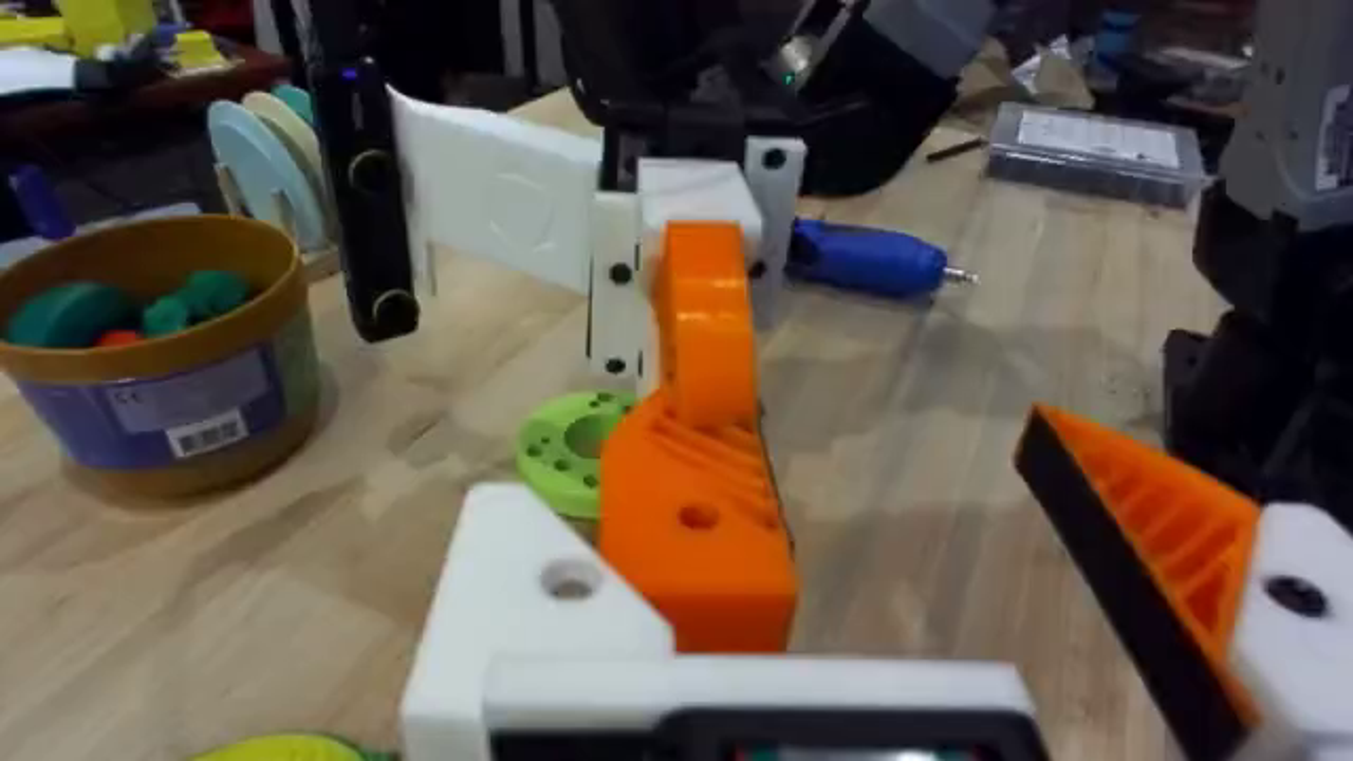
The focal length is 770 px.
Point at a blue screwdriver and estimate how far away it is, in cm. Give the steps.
Location: (880, 263)
Edges: (877, 295), (890, 230)
Size in the image = √((890 − 877)² + (295 − 230)²) = 66 px
True size ≈ 4.8 cm
Depth = focal length × true size ÷ size in the image = 770 × 4.8 ÷ 66 = 56.0 cm
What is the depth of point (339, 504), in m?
0.396
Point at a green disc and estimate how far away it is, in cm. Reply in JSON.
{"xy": [565, 430], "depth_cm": 41.7}
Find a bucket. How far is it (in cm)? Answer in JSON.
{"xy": [176, 413], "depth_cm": 35.7}
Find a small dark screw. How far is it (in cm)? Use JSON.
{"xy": [1294, 592], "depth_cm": 12.0}
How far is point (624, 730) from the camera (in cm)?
10.1
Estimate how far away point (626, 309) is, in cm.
27.1
